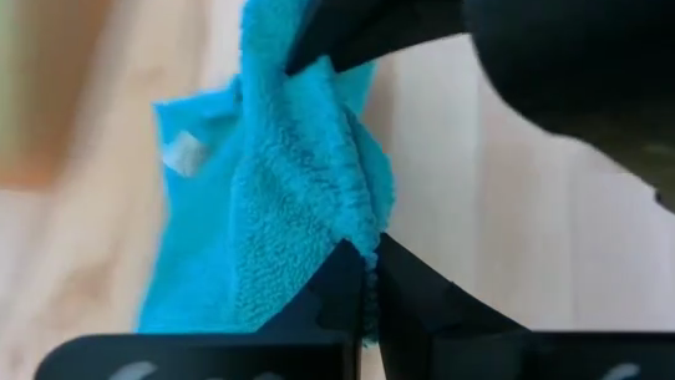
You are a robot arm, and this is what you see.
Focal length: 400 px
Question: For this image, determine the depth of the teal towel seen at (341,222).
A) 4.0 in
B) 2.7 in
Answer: A

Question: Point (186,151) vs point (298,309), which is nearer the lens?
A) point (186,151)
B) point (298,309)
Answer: B

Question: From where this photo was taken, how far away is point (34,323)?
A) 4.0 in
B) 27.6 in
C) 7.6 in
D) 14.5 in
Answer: C

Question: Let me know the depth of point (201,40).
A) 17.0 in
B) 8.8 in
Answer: B

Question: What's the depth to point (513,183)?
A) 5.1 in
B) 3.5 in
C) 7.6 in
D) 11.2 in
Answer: C

